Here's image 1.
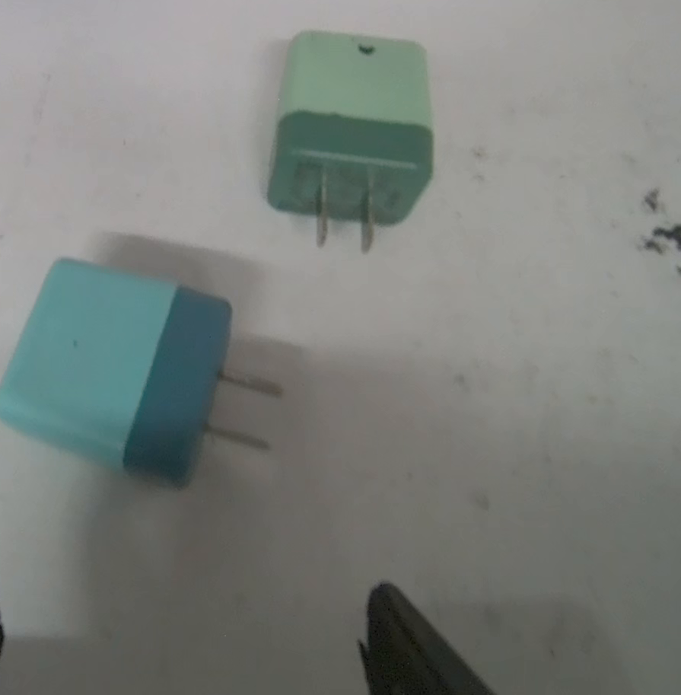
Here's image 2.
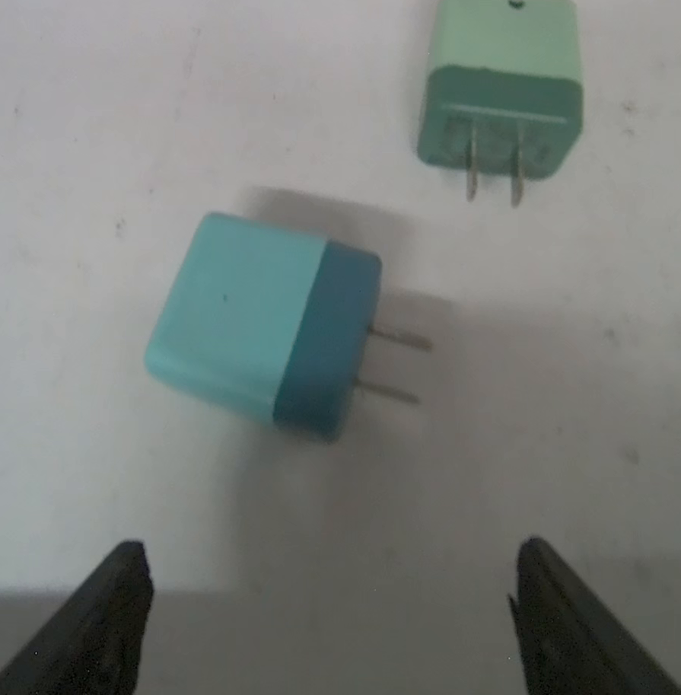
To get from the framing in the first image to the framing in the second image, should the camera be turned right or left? left
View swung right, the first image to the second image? no
